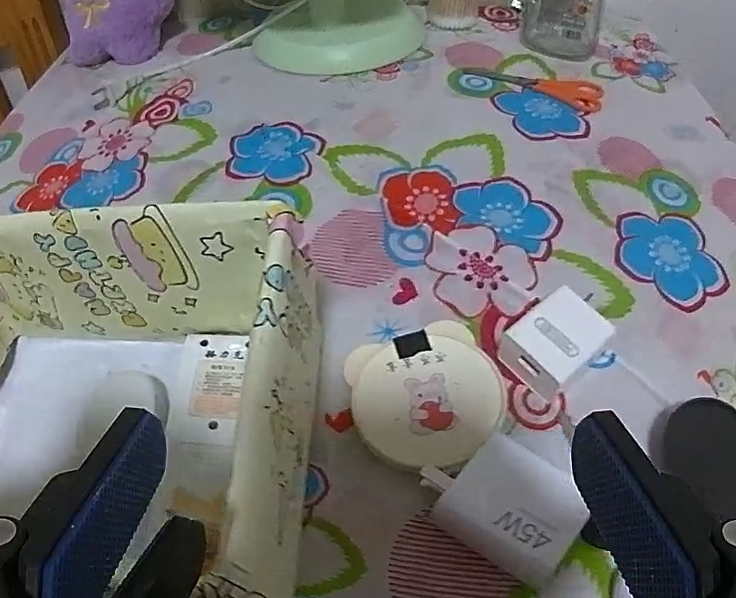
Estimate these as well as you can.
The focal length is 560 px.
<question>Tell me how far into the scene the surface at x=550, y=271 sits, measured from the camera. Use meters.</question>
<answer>0.317</answer>
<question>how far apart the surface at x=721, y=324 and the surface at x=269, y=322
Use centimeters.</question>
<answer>26.3</answer>
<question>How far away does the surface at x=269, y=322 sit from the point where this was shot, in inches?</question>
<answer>7.2</answer>
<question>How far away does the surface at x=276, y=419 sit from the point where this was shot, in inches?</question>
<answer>6.8</answer>
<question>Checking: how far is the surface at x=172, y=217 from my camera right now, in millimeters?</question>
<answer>220</answer>
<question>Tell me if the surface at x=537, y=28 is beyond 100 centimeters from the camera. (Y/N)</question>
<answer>N.</answer>
